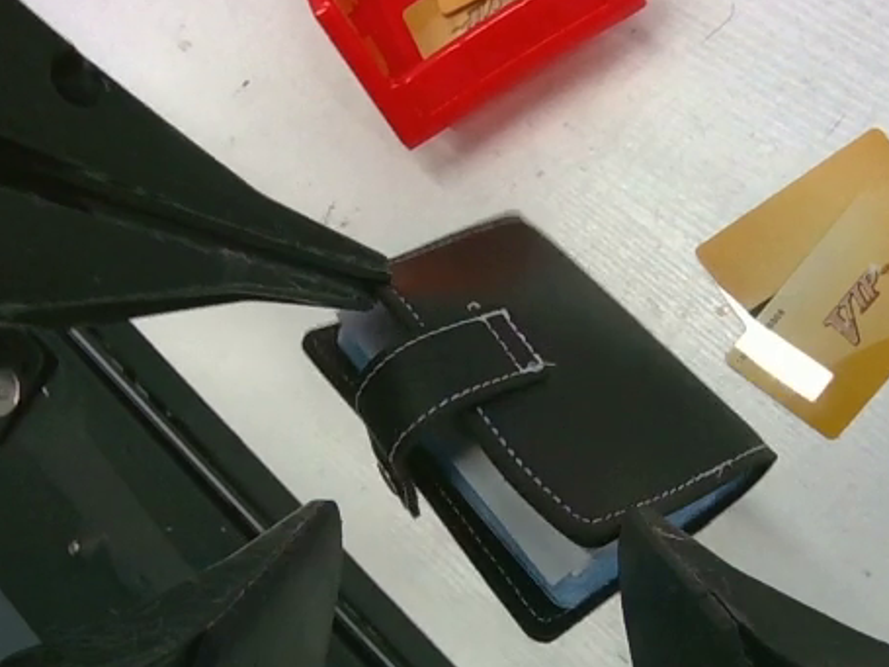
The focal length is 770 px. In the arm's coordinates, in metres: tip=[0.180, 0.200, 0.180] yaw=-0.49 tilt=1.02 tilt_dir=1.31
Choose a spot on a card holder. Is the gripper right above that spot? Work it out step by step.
Card holder: at (516, 400)
Where the gripper would land: (514, 521)
Gap right in the picture ≈ 0.002 m
Gap up in the picture ≈ 0.026 m
Picture right, in the arm's axes = (cos(yaw), sin(yaw)) = (cos(-0.49), sin(-0.49)) = (0.882, -0.471)
Picture up, in the arm's axes = (-sin(yaw), cos(yaw)) = (0.471, 0.882)
Move = gap right × picture right + gap up × picture up = 0.002 × (0.882, -0.471) + 0.026 × (0.471, 0.882) = (0.014, 0.022) m
New position = tip + move = (0.180, 0.200) + (0.014, 0.022) = (0.194, 0.222) m
Distance to move = √(0.014² + 0.022²) = 0.026 m
Lined up (within 0.02 m)? 0.026 ≥ 0.02, so no
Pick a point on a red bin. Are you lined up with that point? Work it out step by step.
Red bin: at (421, 94)
Where the gripper would land: (514, 521)
Gap right in the picture ≈ -0.083 m
Gap up in the picture ≈ 0.179 m
Picture right, in the arm's axes = (cos(yaw), sin(yaw)) = (cos(-0.49), sin(-0.49)) = (0.882, -0.471)
Picture up, in the arm's axes = (-sin(yaw), cos(yaw)) = (0.471, 0.882)
Move = gap right × picture right + gap up × picture up = -0.083 × (0.882, -0.471) + 0.179 × (0.471, 0.882) = (0.011, 0.197) m
New position = tip + move = (0.180, 0.200) + (0.011, 0.197) = (0.191, 0.397) m
Distance to move = √(0.011² + 0.197²) = 0.197 m
Lined up (within 0.02 m)? 0.197 ≥ 0.02, so no
